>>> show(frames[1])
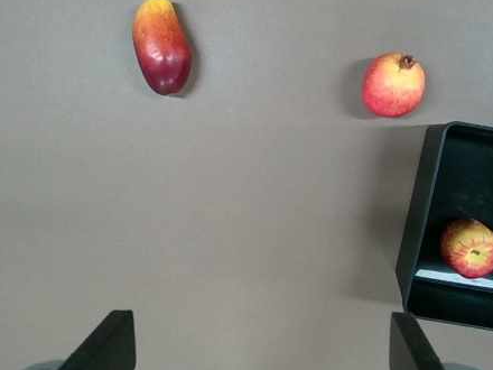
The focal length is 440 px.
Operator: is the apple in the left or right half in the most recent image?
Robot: right
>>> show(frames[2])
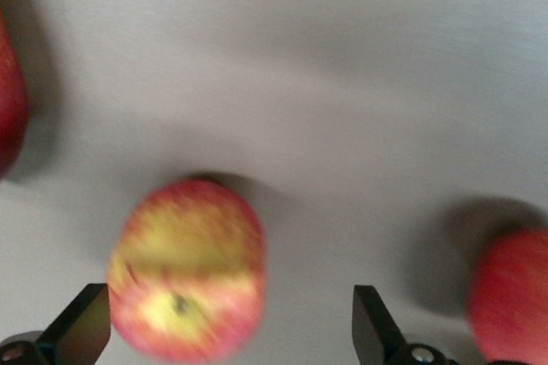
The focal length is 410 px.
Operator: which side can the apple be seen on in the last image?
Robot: left
